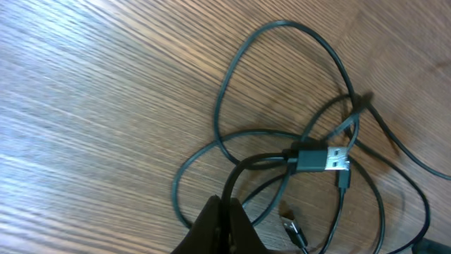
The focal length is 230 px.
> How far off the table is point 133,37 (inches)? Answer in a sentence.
It's 0.0 inches up.
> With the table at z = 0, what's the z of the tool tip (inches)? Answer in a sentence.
I'd estimate 2.7 inches.
